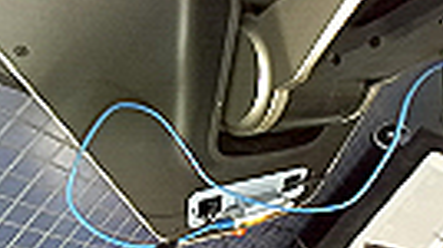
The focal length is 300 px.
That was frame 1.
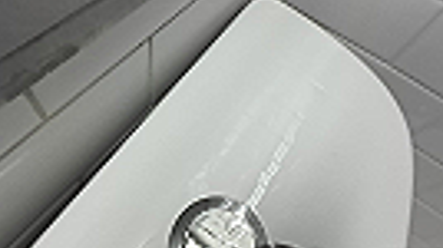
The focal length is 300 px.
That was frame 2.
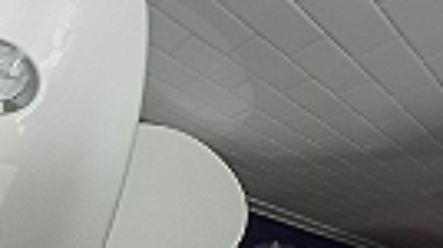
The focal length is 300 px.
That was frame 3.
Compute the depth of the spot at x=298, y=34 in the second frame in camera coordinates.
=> Its depth is about 279 mm.
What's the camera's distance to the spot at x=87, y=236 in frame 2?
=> It's 171 mm away.
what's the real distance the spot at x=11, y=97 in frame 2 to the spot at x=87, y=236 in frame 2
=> 93 mm
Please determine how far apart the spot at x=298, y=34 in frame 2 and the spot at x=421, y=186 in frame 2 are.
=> I get 295 mm.
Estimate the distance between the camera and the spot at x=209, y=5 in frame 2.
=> Depth: 235 mm.
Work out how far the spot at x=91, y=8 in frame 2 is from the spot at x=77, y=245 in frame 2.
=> I get 132 mm.
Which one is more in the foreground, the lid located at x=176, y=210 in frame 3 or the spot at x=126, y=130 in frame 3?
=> The spot at x=126, y=130 in frame 3 is closer to the camera.
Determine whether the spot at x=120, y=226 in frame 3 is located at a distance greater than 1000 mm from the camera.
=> No
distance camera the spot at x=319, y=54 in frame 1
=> 248 mm.
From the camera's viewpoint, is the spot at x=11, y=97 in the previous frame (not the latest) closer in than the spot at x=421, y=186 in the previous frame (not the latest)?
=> Yes
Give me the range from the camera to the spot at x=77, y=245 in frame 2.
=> I'd say 169 mm.
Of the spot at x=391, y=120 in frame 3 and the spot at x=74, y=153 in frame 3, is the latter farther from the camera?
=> No
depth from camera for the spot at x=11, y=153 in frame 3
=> 193 mm from the camera.
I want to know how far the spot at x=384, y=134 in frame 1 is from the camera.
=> Its depth is about 1320 mm.
